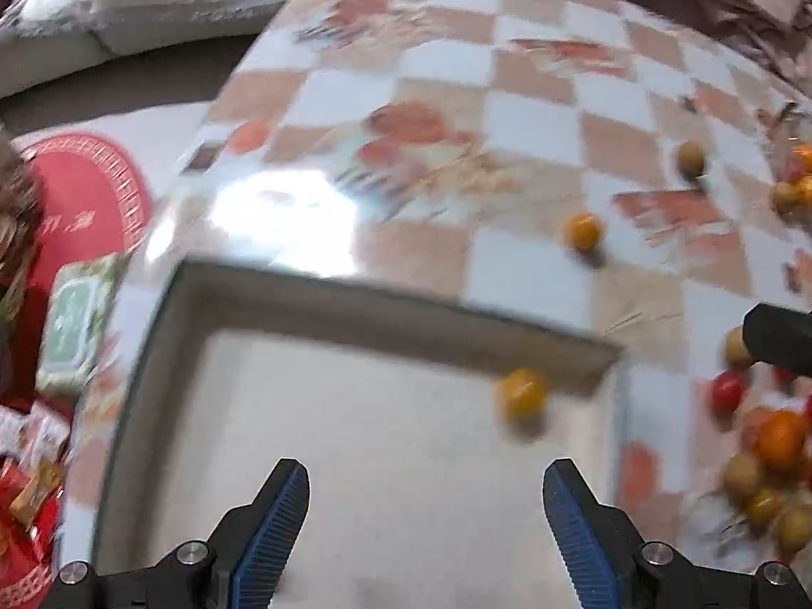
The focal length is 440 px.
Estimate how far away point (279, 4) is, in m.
0.700
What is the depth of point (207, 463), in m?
0.180
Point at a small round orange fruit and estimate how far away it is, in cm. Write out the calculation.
Pixel: (521, 391)
Opposite edges: (522, 368), (522, 420)
Span in the image = 420 - 368 = 52 px
Real span ≈ 2.4 cm
Distance = focal length * real span / span in the image = 440 * 2.4 / 52 = 20.3 cm
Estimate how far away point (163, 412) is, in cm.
18.2
